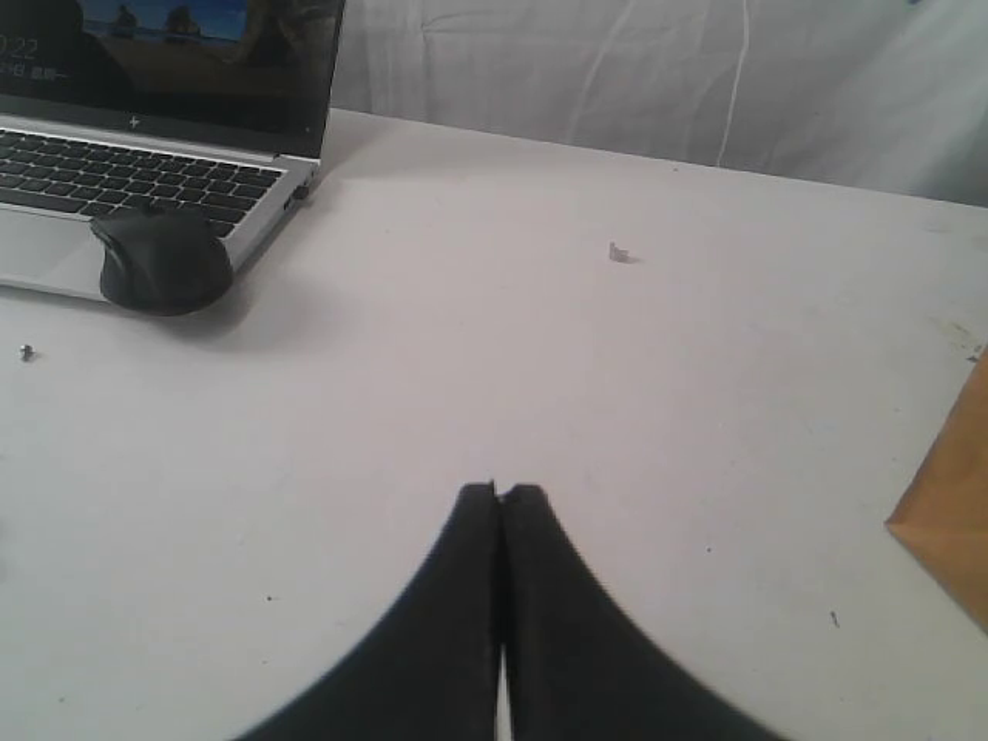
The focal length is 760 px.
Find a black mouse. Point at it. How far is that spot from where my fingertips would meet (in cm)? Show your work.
Where the fingertips would meet: at (501, 538), depth ≈ 12.0 cm
Black mouse: at (162, 260), depth ≈ 40.8 cm
Ahead = object depth - fingertip depth = 40.8 - 12.0 = 28.8 cm
Right of the fingertips ≈ -17.7 cm
Down from the fingertips ≈ -7.2 cm
Total distance = √(ahead² + right² + down²) = √(28.8² + (-17.7)² + (-7.2)²) = 34.6 cm
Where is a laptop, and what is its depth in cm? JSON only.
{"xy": [147, 147], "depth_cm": 56.3}
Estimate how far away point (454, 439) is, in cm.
37.7
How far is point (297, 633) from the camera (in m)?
0.29
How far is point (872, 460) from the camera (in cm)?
39.3
